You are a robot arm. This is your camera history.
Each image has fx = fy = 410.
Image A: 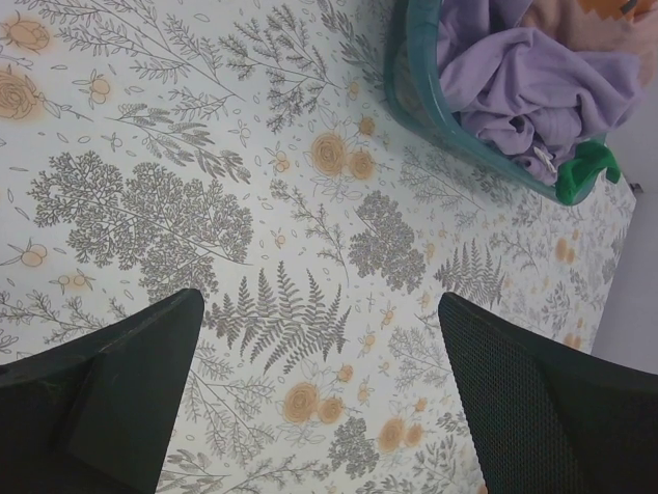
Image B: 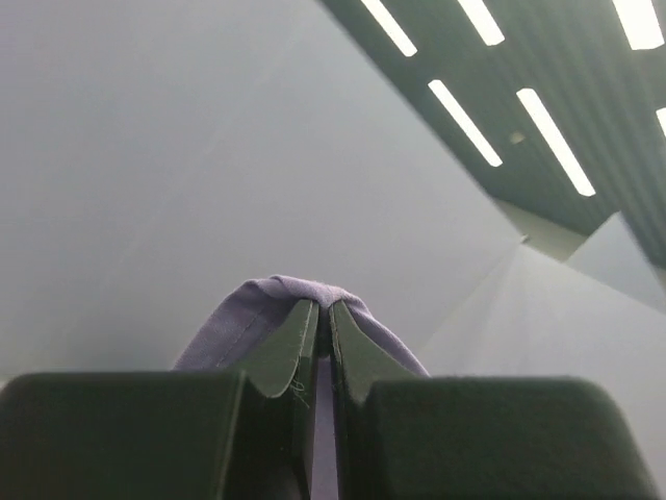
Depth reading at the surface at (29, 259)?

76.4 cm

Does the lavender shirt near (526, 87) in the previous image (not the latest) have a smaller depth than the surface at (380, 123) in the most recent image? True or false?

true

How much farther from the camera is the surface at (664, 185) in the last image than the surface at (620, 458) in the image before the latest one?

272.0 cm

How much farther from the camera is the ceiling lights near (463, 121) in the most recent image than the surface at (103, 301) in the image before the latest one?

352.8 cm

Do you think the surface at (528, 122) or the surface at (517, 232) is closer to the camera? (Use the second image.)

the surface at (517, 232)

